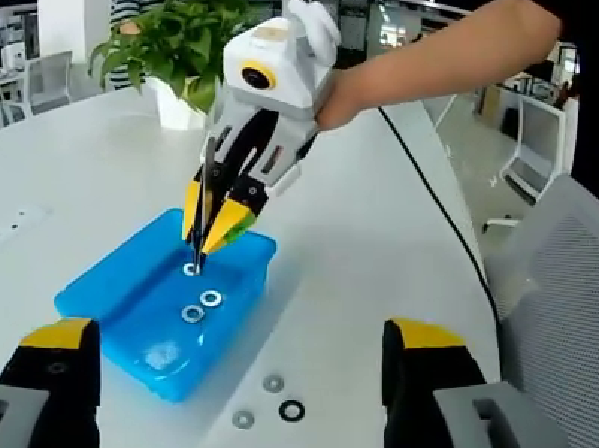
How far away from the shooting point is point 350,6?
5.005 meters

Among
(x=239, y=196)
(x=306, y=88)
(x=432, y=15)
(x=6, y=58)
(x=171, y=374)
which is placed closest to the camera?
(x=171, y=374)

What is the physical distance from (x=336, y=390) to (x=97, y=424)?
0.180 meters

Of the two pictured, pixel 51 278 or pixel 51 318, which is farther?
pixel 51 278

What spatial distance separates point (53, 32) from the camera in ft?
6.774

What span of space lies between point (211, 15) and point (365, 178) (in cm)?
46.5

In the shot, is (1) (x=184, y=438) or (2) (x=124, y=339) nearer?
(1) (x=184, y=438)

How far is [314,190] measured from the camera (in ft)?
1.604

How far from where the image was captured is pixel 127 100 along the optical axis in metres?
0.870

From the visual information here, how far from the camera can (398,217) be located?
0.452 m

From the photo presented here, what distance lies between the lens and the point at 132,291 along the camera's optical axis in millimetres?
263

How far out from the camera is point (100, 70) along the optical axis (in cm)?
47.4

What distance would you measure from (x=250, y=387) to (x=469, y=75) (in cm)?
33.0

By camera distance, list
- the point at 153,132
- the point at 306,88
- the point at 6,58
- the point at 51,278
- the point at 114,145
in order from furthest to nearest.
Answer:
1. the point at 6,58
2. the point at 153,132
3. the point at 114,145
4. the point at 51,278
5. the point at 306,88

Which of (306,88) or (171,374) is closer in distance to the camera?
(171,374)

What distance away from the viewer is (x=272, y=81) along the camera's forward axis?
20.0 centimetres

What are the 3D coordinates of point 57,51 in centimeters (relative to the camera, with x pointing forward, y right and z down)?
(217.6, -246.0, -175.7)

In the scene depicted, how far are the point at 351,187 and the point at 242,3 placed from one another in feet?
1.473

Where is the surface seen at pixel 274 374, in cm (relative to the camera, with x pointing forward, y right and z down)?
(23.1, -1.5, 12.0)

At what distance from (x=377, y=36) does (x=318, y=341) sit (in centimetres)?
630.1

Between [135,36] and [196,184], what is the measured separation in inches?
18.94

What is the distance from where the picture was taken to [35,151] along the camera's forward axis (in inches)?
19.30

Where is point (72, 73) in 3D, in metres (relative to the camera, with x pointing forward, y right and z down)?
(2.058, -2.019, -1.330)
